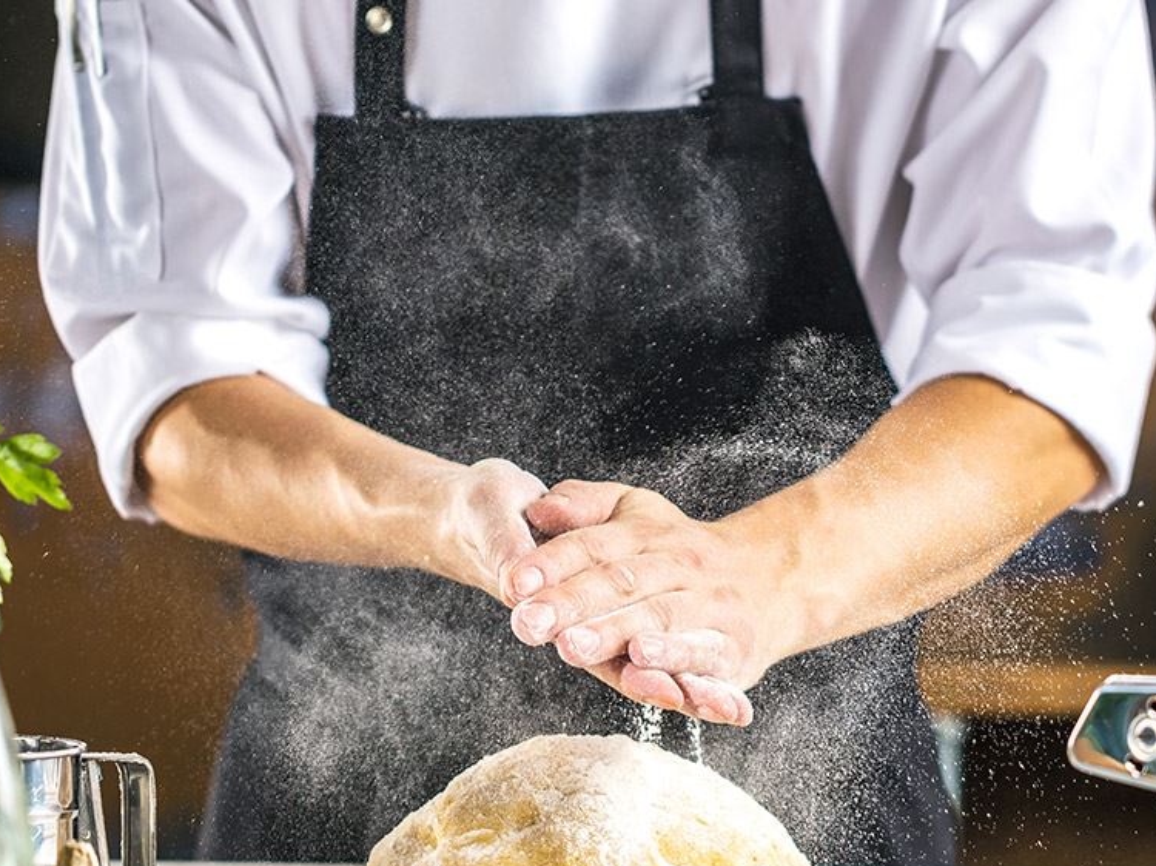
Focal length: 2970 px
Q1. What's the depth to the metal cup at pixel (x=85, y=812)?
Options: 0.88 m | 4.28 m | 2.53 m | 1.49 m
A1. 1.49 m

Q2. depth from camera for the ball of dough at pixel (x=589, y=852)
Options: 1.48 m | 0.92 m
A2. 1.48 m

